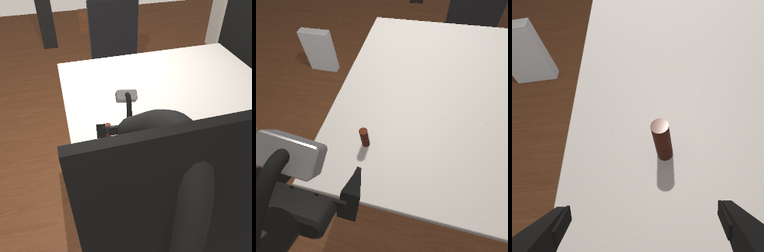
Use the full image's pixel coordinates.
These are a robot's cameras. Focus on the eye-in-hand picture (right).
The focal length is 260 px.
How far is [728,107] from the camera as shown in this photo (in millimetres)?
376

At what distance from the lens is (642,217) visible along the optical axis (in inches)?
12.07

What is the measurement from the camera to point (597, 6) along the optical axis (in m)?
0.609

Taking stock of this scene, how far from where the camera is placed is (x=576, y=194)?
0.342 meters

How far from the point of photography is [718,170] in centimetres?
32.2

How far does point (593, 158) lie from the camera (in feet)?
1.213

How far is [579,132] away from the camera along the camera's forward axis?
0.402m

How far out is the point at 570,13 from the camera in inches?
96.86

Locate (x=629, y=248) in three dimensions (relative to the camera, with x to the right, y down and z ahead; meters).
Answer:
(-0.010, 0.140, 0.289)

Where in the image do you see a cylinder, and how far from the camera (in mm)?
[662,139], 301 mm

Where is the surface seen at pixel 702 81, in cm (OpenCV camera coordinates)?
(10.5, -7.4, 41.7)
